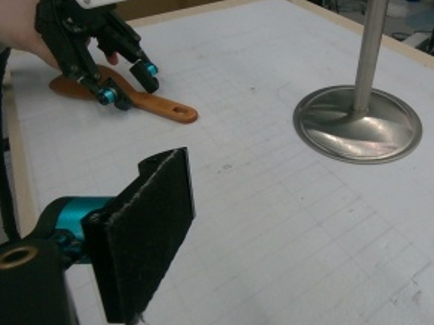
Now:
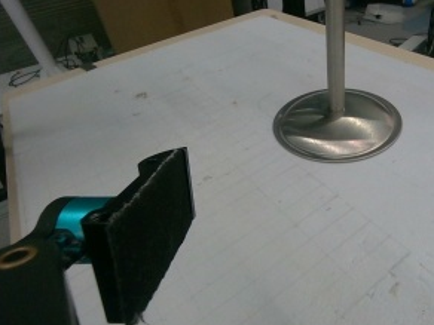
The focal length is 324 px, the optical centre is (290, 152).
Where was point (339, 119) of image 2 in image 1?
[362, 119]
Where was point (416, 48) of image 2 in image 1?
[419, 45]
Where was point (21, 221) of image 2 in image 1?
[32, 193]
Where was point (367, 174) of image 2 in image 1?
[389, 178]
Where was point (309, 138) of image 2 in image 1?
[331, 136]
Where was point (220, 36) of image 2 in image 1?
[235, 15]
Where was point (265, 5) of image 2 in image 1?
out of view
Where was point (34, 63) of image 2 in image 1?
hidden
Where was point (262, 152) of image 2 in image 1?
[283, 144]
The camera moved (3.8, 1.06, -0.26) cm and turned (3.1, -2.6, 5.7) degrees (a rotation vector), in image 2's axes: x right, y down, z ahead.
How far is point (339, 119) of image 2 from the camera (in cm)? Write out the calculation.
In image 1: (362, 119)
Lens distortion: small
Corrected for the turn = (362, 119) rotated by (-3.1, 2.6, -5.7) degrees = (374, 129)
Shift in x = 374 - 339 = 35 px
Pixels from centre = 374 - 290 = 84 px
Depth = (focal length * move right - pixels from centre * move ahead) / shift = (324 * 3.8 - 84 * (-0.26)) / 35 = (1231.2 - (-21.84)) / 35 = 1253.04 / 35 = 35.8 cm
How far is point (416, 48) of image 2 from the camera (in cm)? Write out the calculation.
In image 1: (419, 45)
Lens distortion: small
Corrected for the turn = (419, 45) rotated by (-3.1, 2.6, -5.7) degrees = (423, 49)
Shift in x = 423 - 416 = 7 px, too small to triangulate
Estimated depth ~ 173.6 cm
